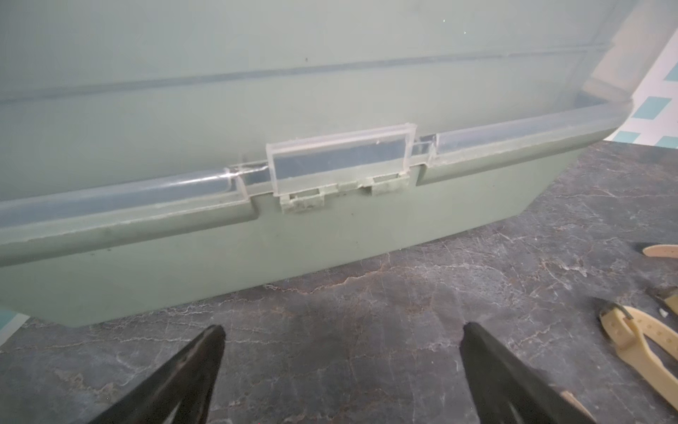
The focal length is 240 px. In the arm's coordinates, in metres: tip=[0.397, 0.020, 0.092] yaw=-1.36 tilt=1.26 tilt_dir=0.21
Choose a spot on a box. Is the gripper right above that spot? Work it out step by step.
Box: at (329, 235)
Going straight down, the gripper lands at: (342, 386)
Gap right in the image ≈ -0.007 m
Gap up in the image ≈ 0.066 m
Image right, in the arm's axes = (cos(yaw), sin(yaw)) = (cos(-1.36), sin(-1.36)) = (0.209, -0.978)
Image up, in the arm's axes = (-sin(yaw), cos(yaw)) = (0.978, 0.209)
Move = gap right × image right + gap up × image up = -0.007 × (0.209, -0.978) + 0.066 × (0.978, 0.209) = (0.063, 0.021) m
New position = tip + move = (0.397, 0.020) + (0.063, 0.021) = (0.460, 0.041) m
Distance to move = √(0.063² + 0.021²) = 0.066 m
Lined up (within 0.02 m)? 0.066 ≥ 0.02, so no
